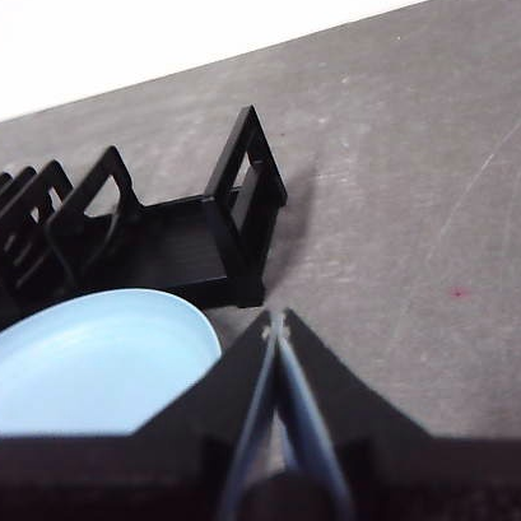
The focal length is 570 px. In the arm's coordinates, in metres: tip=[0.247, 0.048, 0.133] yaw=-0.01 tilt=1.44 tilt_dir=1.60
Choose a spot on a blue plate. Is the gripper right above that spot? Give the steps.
Blue plate: at (96, 362)
Spot straight below the gripper: below the picture
Gap right in the picture: about -0.148 m
Gap up in the picture: about 0.151 m
Picture right, in the arm's axes = (cos(yaw), sin(yaw)) = (cos(-0.01), sin(-0.01)) = (1.000, -0.010)
Picture up, in the arm's axes = (-sin(yaw), cos(yaw)) = (0.010, 1.000)
Move = gap right * picture right + gap up * picture up = -0.148 * (1.000, -0.010) + 0.151 * (0.010, 1.000) = (-0.146, 0.152) m
New position = tip + move = (0.247, 0.048) + (-0.146, 0.152) = (0.101, 0.200) m
Length of the move = sqrt((-0.146)^2 + 0.152^2) = 0.211 m
Lined up (within 0.02 m)? 0.211 >= 0.02, so no
